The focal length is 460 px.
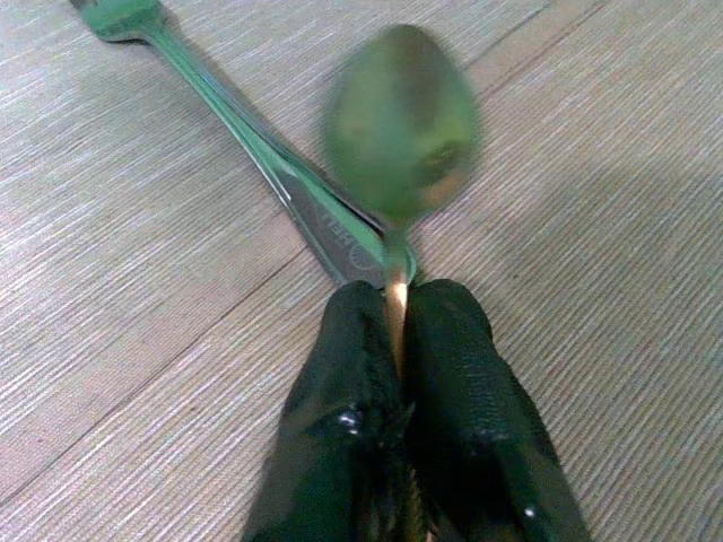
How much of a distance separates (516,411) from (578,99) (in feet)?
0.381

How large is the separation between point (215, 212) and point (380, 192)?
4.4 cm

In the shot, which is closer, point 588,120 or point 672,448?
point 672,448

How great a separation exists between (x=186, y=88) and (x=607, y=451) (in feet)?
0.493

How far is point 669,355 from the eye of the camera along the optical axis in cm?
10.4

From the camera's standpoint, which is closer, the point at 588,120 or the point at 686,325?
the point at 686,325

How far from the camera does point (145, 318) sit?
0.110 meters

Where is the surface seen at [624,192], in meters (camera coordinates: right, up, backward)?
(0.072, 0.020, -0.125)

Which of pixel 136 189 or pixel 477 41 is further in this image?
pixel 477 41

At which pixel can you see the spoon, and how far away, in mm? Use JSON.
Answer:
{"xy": [400, 119], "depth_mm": 120}

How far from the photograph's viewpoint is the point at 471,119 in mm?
130

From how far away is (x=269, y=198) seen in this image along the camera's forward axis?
0.124m

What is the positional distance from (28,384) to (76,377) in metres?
0.011

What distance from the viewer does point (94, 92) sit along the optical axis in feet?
0.475

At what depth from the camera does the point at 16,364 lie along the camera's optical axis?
106mm

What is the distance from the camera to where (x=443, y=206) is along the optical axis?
0.121 meters

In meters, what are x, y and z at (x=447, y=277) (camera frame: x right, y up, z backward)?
(0.021, -0.003, -0.112)

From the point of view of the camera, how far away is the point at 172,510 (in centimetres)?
9.2
